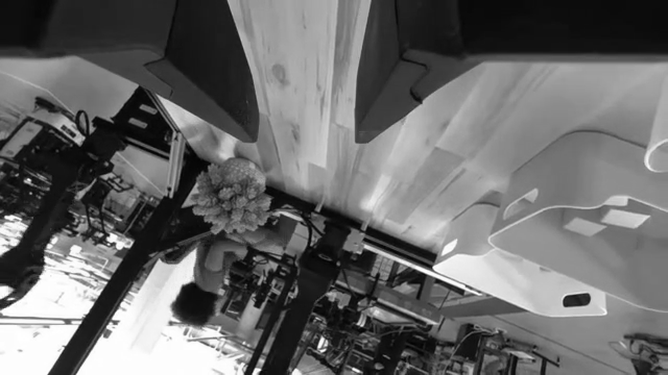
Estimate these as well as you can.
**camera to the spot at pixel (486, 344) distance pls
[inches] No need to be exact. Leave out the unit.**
190

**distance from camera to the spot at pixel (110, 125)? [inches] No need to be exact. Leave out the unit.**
33

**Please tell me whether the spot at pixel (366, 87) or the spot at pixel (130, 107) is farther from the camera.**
spot at pixel (130, 107)

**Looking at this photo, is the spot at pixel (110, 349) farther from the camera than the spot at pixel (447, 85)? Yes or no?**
yes

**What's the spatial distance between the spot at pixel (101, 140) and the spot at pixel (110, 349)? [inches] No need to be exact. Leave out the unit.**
164

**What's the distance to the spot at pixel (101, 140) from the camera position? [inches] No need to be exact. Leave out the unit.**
32

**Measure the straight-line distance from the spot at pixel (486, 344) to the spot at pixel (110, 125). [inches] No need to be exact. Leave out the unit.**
215

